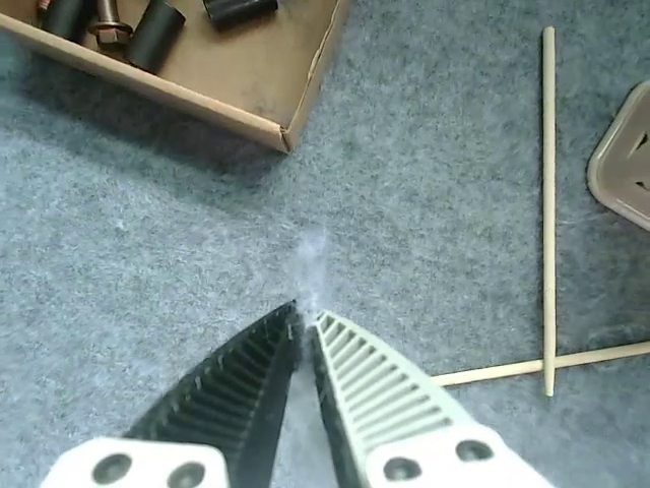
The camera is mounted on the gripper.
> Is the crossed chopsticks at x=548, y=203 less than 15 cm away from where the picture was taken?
no
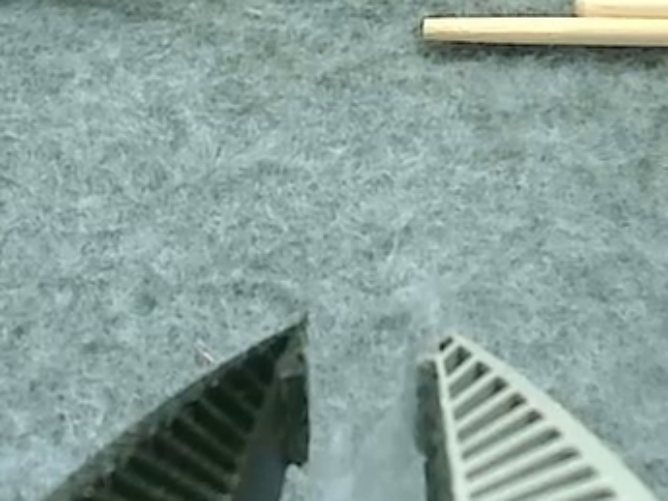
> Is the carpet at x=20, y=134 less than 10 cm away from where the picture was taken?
no
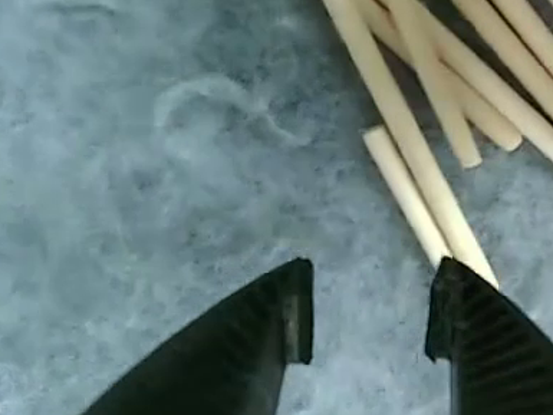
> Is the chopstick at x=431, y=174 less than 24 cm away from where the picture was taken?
yes
